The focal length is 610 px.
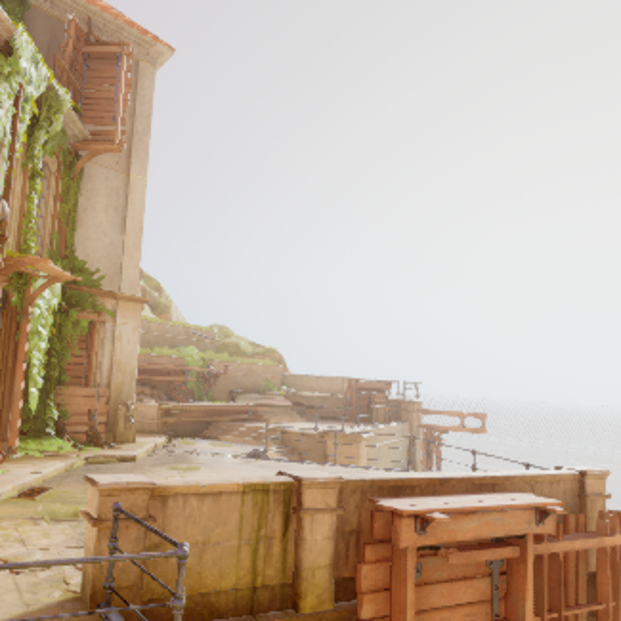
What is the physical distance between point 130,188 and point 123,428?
295 inches

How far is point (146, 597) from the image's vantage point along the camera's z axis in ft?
20.0

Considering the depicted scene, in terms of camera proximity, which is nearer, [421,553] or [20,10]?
[421,553]

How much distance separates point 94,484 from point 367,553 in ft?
11.2

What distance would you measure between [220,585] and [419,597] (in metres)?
2.66

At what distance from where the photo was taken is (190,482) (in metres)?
6.47

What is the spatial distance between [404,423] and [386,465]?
3.74 meters

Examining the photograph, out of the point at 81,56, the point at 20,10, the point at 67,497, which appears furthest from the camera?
the point at 81,56

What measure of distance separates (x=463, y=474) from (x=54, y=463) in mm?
8951

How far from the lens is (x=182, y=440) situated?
68.4 feet

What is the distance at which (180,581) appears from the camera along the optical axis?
14.4 feet

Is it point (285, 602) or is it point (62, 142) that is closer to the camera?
point (285, 602)

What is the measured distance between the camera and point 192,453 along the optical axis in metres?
18.1

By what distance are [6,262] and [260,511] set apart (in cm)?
901

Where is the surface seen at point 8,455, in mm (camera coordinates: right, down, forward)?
(-7088, 3384, 13499)

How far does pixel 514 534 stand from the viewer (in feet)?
26.9

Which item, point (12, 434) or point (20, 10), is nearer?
point (12, 434)

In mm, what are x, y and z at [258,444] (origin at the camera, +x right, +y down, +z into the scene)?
(-2028, 4854, 22196)

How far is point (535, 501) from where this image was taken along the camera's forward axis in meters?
8.36

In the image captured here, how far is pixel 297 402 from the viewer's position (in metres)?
30.5

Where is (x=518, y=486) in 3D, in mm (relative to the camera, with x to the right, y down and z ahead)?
(2928, 2544, 9343)

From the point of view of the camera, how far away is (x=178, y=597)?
4.38 m

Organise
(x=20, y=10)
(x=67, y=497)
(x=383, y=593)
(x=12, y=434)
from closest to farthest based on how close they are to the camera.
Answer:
(x=383, y=593)
(x=67, y=497)
(x=12, y=434)
(x=20, y=10)
